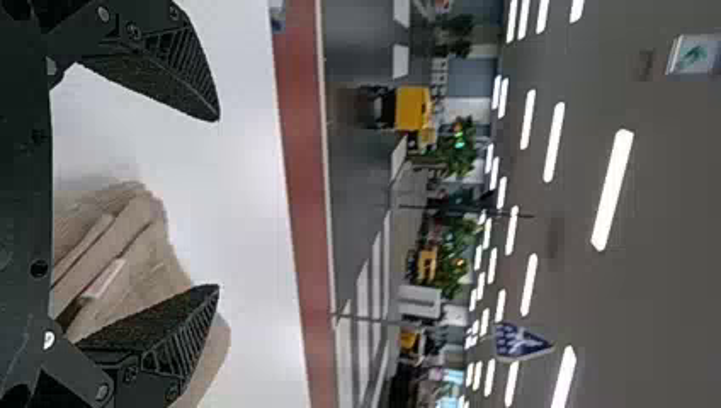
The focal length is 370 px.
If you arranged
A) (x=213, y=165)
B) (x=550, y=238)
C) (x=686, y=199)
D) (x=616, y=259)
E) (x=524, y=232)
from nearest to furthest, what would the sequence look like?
1. (x=213, y=165)
2. (x=686, y=199)
3. (x=616, y=259)
4. (x=550, y=238)
5. (x=524, y=232)

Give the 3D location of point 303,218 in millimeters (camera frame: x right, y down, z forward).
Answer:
(-445, 124, 2875)

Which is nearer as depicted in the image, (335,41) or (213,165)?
(213,165)

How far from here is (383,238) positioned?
6.486 m

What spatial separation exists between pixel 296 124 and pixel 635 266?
3159 mm

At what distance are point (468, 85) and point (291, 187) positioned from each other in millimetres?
14251

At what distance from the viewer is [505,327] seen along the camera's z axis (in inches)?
132.05

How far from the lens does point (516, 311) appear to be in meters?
7.820

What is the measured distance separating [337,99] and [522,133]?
21.479 feet

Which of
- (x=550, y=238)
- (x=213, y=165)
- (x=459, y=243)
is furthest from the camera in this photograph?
(x=459, y=243)

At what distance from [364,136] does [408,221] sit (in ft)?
17.633

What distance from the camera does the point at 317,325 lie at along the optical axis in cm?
338.2

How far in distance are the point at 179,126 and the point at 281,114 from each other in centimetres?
209.3

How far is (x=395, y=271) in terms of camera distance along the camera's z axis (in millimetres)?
8044

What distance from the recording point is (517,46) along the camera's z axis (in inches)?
409.12

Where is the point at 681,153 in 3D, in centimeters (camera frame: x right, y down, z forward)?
(237.1, -36.0, 269.7)

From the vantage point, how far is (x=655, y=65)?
3129mm

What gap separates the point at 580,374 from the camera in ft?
13.914

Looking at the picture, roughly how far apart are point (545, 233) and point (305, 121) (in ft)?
16.676

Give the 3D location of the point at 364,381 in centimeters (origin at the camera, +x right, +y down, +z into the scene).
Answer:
(6.4, 283.9, 580.7)

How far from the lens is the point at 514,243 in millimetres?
8694

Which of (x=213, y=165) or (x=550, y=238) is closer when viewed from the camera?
(x=213, y=165)

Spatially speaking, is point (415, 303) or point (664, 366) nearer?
point (664, 366)
